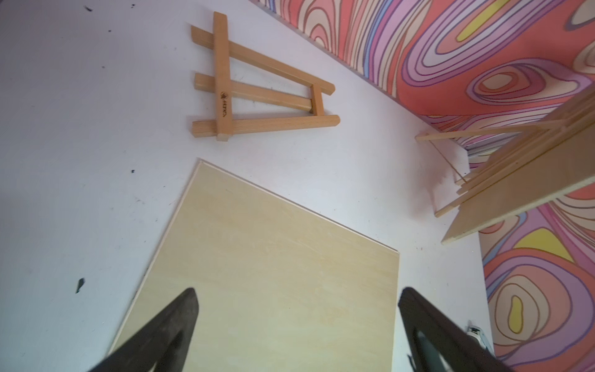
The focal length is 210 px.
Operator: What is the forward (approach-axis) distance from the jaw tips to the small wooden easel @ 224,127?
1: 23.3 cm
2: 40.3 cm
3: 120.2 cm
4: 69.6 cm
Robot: 1
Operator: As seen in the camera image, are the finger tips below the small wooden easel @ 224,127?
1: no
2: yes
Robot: 2
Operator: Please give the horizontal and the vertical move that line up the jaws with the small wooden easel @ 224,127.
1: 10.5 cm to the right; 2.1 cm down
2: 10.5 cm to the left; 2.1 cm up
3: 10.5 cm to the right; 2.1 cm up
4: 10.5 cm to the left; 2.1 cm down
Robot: 2
